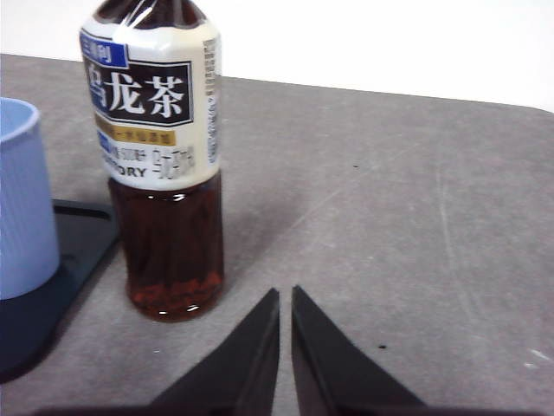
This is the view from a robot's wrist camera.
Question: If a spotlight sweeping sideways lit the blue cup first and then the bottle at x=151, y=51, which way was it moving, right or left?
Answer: right

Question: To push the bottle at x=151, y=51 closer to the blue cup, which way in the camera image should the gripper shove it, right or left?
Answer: left

